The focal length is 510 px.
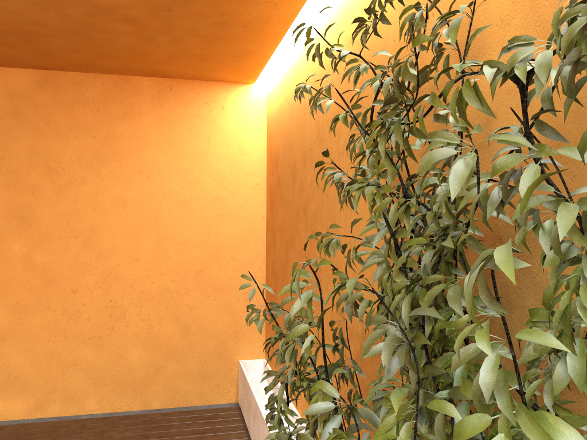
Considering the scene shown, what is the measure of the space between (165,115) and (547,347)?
423 centimetres

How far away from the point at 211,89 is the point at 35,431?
3249 millimetres

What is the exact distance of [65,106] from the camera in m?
4.40

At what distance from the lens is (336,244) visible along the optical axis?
1.73 meters

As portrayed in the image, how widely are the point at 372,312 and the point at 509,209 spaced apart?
45 centimetres

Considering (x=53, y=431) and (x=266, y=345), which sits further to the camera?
(x=53, y=431)

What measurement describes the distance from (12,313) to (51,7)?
262 cm

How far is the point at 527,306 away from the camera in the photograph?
1.26 m

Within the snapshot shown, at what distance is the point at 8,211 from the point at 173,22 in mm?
2297

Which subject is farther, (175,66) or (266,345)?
(175,66)

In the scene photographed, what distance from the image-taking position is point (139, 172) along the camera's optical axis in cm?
455

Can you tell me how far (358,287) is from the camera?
4.80ft

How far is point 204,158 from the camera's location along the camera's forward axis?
4.68 metres

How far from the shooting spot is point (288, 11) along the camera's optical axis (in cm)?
304

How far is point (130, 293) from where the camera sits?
14.9 ft

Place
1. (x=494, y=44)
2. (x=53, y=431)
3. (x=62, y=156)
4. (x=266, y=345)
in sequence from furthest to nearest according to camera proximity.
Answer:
(x=62, y=156)
(x=53, y=431)
(x=266, y=345)
(x=494, y=44)

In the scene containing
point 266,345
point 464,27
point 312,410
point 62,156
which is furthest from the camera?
point 62,156

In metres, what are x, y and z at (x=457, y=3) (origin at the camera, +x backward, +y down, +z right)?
(-1.57, -0.67, 0.51)

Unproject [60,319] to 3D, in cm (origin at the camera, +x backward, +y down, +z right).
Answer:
(-442, 87, -203)

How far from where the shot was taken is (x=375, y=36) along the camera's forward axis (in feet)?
7.28

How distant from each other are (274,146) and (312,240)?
4.82ft

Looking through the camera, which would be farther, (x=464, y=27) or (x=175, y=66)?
(x=175, y=66)

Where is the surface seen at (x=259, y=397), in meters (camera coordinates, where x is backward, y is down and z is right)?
(-4.21, 1.48, -0.28)
